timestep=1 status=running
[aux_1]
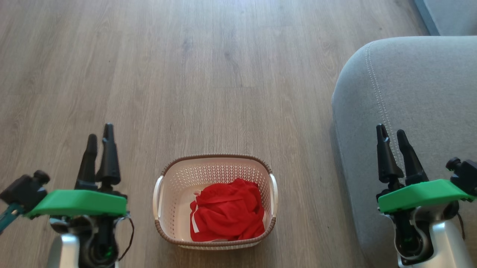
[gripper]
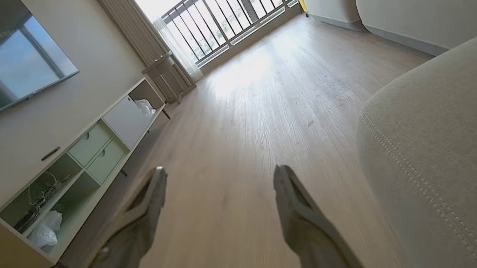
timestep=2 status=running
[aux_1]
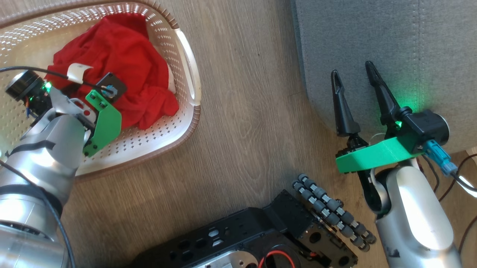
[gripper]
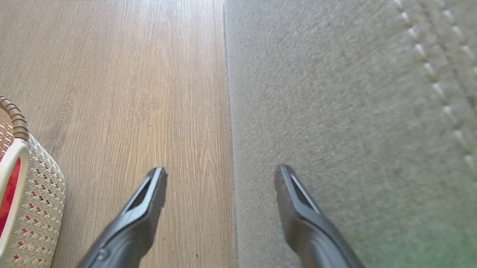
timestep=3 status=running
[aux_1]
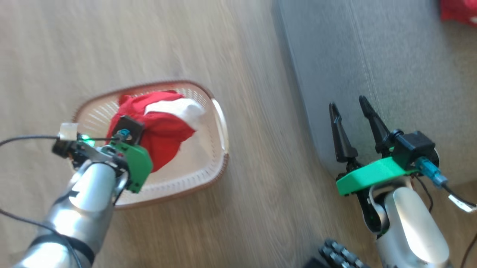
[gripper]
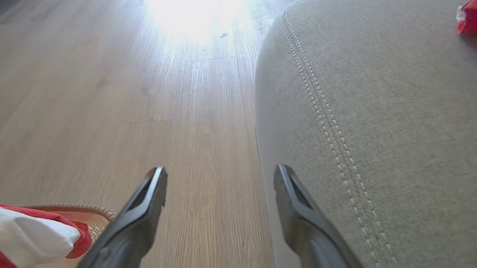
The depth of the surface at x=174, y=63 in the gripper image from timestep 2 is 0.5 m.
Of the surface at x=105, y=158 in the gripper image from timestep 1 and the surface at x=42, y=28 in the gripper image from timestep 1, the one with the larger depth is the surface at x=42, y=28 in the gripper image from timestep 1.
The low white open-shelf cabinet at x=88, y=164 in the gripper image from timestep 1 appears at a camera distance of 1.5 m.
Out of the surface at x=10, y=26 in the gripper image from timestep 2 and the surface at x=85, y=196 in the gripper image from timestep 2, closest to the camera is the surface at x=85, y=196 in the gripper image from timestep 2.
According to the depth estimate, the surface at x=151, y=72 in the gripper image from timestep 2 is 0.5 m from the camera.
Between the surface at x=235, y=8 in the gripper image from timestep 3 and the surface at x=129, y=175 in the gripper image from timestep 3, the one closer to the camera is the surface at x=129, y=175 in the gripper image from timestep 3.
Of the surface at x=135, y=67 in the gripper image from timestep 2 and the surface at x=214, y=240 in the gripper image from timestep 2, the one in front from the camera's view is the surface at x=214, y=240 in the gripper image from timestep 2.
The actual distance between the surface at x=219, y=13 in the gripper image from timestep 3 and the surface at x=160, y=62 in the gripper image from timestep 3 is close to 0.4 m.
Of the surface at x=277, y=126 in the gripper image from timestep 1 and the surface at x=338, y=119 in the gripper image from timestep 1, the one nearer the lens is the surface at x=338, y=119 in the gripper image from timestep 1.
